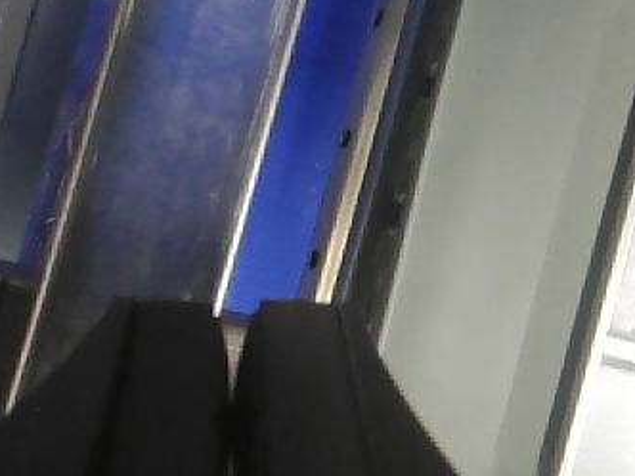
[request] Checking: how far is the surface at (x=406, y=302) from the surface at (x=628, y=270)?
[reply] 0.066 metres
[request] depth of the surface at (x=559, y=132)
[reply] 0.273 metres
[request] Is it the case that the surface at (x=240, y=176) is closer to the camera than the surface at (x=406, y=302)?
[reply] yes
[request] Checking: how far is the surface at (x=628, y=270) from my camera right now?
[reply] 0.279 metres
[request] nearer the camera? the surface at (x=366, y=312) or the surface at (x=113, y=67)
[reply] the surface at (x=113, y=67)
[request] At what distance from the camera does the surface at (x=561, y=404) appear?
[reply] 0.277 metres
